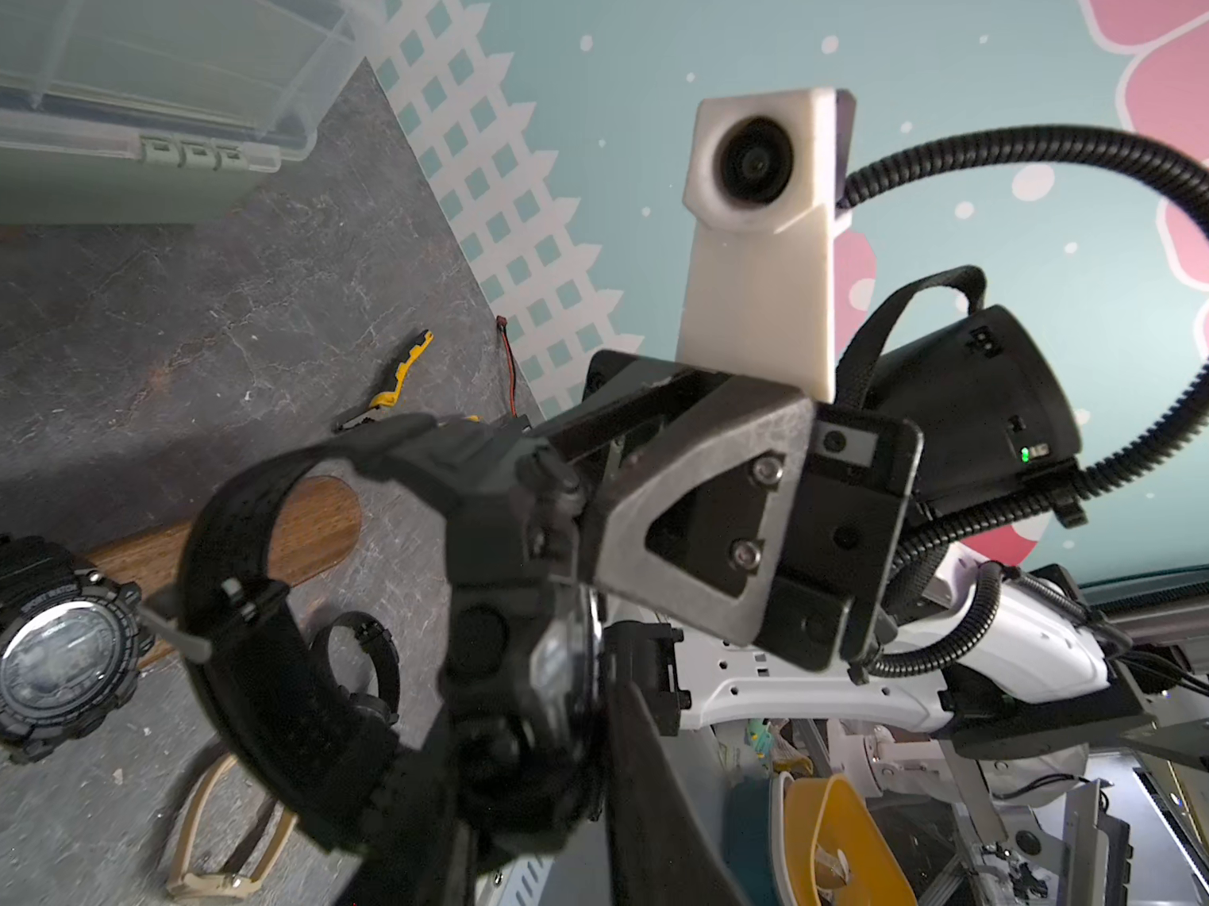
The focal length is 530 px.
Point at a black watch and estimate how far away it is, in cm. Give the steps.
Pixel: (50, 646)
Edges: (18, 539), (70, 738)
Span in pixels = √((70 − 18)² + (738 − 539)²) = 206 px
Physical span ≈ 6.9 cm
Distance = focal length × physical span ÷ span in pixels = 530 × 6.9 ÷ 206 = 17.8 cm
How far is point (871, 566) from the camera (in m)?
0.15
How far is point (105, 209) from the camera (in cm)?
30.6
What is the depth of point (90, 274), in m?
0.32
